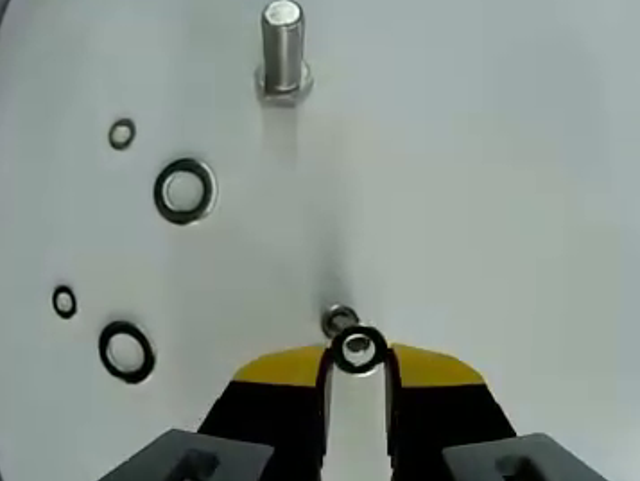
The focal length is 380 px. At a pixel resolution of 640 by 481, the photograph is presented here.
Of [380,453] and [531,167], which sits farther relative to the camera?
[531,167]

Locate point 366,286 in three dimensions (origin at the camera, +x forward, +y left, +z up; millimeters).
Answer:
(193, -23, -24)

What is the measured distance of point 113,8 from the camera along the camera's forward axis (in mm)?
197

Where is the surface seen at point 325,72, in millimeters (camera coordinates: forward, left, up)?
(203, -2, 95)

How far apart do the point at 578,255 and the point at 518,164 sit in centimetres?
7.3

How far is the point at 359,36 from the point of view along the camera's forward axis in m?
0.21

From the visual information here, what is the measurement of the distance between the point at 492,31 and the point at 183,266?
0.25 metres

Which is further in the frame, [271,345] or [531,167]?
[531,167]

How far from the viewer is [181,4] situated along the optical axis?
0.20 meters

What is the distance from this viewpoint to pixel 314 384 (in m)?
0.08

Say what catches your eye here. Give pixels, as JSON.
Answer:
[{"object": "small washer", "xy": [361, 352]}]

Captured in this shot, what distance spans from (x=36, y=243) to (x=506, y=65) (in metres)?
0.32

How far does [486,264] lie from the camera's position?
0.20 meters

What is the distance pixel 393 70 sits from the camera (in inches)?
8.11

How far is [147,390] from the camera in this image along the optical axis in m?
0.18

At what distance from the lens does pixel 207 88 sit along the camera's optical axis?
19.7cm

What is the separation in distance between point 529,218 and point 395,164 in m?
0.09
